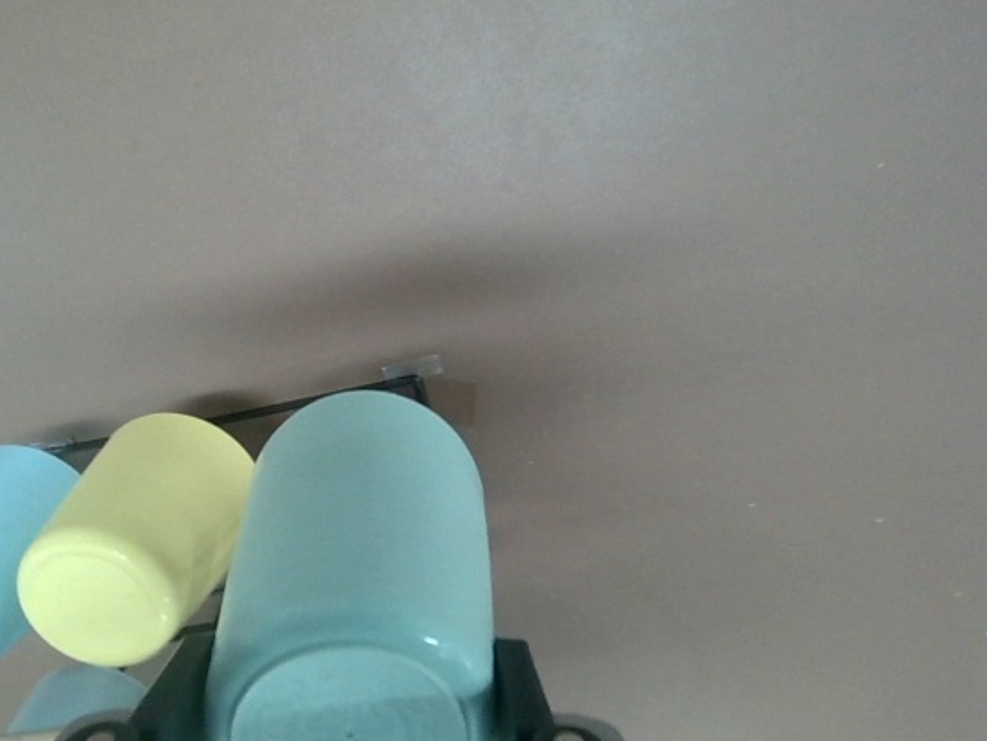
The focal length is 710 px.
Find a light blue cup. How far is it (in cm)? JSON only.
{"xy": [351, 668], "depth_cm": 13.1}
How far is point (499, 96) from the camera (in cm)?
32.7
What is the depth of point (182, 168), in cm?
34.8
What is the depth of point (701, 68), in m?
0.316
